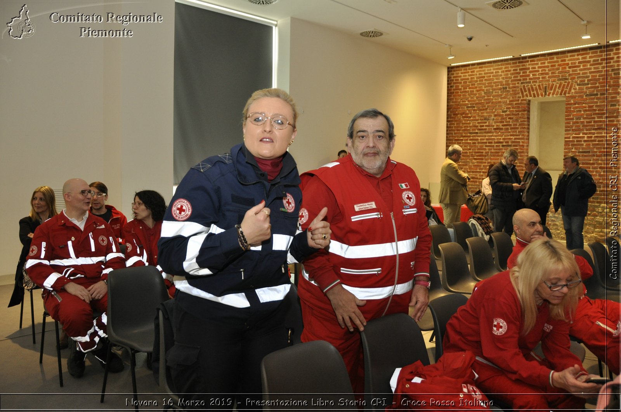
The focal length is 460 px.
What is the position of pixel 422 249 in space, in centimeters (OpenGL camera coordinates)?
(58, -22, -237)

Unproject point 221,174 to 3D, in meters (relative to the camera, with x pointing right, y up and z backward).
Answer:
(-0.28, 0.10, -1.46)

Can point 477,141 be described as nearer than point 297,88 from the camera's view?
No

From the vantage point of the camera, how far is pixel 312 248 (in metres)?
1.60

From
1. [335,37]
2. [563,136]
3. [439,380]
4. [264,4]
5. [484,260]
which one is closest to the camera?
[439,380]

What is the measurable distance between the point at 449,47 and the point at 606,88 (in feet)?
30.9

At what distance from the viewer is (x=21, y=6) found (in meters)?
5.28

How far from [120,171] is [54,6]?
2.11 metres

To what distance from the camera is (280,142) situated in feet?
5.04

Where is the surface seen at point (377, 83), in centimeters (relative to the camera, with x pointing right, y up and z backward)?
(134, 244, -918)

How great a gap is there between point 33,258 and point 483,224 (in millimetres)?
6009

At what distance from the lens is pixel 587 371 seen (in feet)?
5.27

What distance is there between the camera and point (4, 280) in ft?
17.8

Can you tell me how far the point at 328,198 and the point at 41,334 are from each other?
306cm

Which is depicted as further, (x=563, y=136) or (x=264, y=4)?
(x=563, y=136)

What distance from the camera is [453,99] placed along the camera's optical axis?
439 inches

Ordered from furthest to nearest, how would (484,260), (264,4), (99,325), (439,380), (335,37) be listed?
1. (335,37)
2. (264,4)
3. (484,260)
4. (99,325)
5. (439,380)

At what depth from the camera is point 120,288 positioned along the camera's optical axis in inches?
114

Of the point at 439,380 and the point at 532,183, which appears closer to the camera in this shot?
the point at 439,380

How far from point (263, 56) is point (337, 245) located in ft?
20.5

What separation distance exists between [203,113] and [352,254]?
18.4 ft

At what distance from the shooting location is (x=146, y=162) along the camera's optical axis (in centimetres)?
561

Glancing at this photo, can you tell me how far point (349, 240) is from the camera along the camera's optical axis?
2.10 metres
